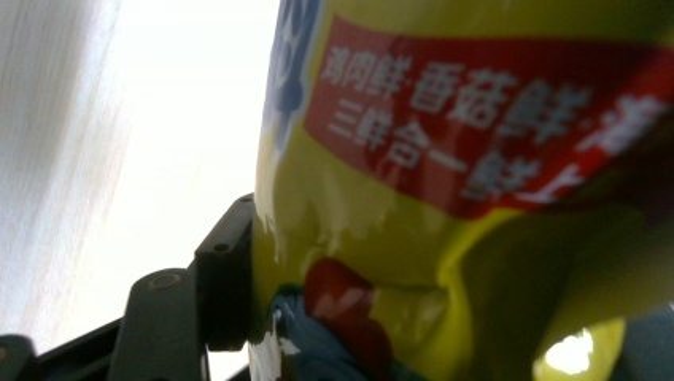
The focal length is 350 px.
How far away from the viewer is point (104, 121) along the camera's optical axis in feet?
0.513

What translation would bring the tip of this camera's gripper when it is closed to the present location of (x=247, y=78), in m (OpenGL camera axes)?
(-0.068, 0.081, -0.118)

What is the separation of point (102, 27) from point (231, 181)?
0.134 meters

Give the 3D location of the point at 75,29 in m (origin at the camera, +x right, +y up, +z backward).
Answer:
(-0.101, 0.062, -0.133)

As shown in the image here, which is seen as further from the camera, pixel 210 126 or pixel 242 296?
pixel 210 126

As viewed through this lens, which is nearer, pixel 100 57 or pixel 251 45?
pixel 100 57

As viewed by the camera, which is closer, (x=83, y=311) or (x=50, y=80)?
(x=50, y=80)

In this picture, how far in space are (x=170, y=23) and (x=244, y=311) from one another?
149 millimetres

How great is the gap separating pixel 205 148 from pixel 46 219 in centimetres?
9.2

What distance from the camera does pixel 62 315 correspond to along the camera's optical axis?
0.177 meters

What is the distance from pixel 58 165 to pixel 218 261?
0.371 feet

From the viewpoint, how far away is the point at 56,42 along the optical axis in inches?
5.08

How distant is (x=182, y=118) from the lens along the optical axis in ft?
0.639

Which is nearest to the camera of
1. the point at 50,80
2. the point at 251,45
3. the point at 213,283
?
the point at 213,283

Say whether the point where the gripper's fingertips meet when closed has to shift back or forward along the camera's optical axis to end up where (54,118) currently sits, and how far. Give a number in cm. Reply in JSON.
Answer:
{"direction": "forward", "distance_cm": 2.6}

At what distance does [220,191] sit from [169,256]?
0.181ft

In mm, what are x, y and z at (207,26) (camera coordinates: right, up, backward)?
(-70, 89, -186)

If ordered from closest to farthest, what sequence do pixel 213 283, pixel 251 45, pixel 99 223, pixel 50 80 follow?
pixel 213 283 < pixel 50 80 < pixel 99 223 < pixel 251 45

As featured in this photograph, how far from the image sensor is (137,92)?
16.5cm

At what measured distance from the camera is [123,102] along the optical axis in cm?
16.1

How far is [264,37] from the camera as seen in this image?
0.230 metres

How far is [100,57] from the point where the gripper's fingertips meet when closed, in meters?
0.129

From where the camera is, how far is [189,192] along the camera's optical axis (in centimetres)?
22.2

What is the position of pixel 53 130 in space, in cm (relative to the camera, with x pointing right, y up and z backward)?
(-11.5, 2.4, -13.9)

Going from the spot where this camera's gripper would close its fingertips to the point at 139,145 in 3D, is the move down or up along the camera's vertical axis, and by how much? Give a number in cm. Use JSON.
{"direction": "up", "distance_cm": 3.0}

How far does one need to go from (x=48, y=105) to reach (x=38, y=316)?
10.4cm

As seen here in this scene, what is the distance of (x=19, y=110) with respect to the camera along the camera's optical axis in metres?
0.127
